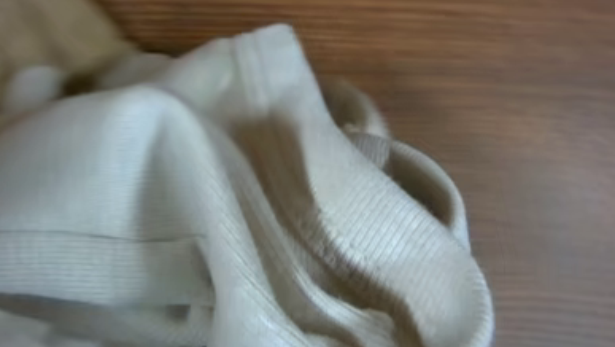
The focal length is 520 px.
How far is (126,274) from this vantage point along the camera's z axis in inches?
4.17

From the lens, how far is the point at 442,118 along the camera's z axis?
179 millimetres

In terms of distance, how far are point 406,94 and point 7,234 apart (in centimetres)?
12.7

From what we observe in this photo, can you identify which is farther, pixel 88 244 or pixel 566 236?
pixel 566 236

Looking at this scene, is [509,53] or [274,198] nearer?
[274,198]

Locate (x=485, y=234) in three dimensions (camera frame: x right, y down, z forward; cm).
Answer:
(6.2, 2.1, 18.4)

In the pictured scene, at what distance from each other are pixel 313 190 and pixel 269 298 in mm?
21

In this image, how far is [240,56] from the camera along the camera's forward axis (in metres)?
0.103

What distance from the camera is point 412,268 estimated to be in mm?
93

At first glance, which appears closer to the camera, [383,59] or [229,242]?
[229,242]

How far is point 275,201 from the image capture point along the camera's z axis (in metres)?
0.099

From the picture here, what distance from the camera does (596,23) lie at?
0.594 feet

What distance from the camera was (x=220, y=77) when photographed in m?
0.103

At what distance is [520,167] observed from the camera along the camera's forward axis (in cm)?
18.3

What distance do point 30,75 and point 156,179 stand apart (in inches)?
3.66

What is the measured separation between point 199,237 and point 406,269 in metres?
0.039

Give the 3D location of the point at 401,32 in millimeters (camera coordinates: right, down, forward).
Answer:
(32, -48, 175)

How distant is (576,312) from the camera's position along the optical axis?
0.189 m

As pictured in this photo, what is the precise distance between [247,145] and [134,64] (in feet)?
0.268

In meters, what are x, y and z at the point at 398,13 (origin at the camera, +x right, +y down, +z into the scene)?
(0.031, -0.055, 0.175)
